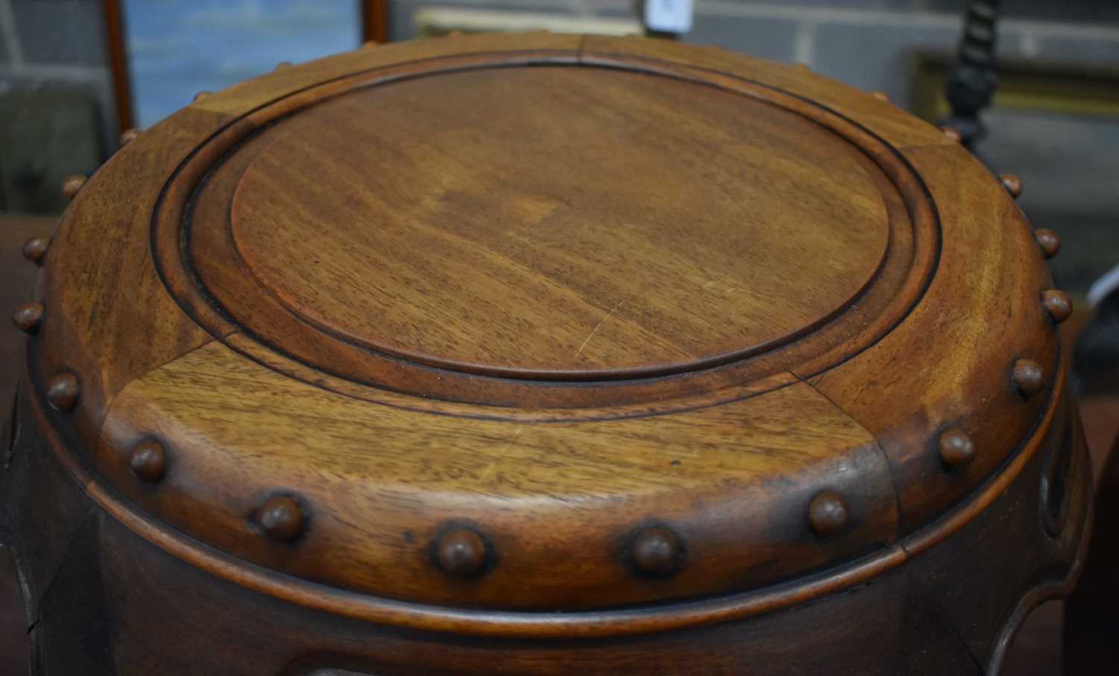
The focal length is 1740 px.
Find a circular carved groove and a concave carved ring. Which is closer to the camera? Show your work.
Circular carved groove: pixel (547, 245), depth ≈ 61.0 cm
Concave carved ring: pixel (499, 378), depth ≈ 54.2 cm
Depths: 54.2 < 61.0
Closer: concave carved ring
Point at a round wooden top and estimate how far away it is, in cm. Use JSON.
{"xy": [545, 331], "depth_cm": 56.1}
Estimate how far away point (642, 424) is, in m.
0.520
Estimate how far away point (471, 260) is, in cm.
59.9
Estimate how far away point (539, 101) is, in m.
0.721
